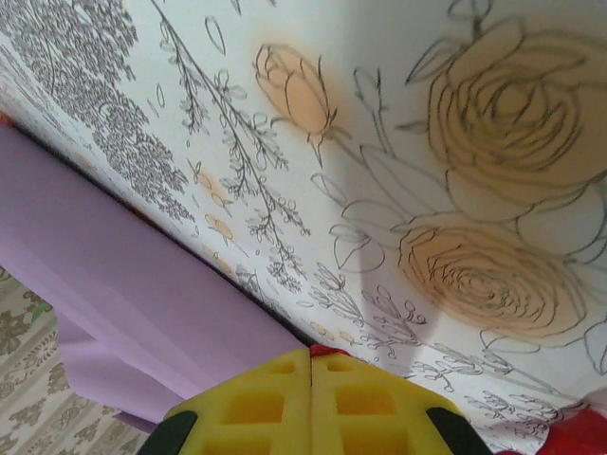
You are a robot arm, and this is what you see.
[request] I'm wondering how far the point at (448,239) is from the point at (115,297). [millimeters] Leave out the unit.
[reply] 171
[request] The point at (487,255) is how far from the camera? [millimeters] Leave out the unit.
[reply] 73
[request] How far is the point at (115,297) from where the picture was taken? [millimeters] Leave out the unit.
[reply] 187
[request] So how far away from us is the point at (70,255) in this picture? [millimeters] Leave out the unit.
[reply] 193
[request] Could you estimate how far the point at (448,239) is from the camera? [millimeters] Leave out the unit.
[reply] 77
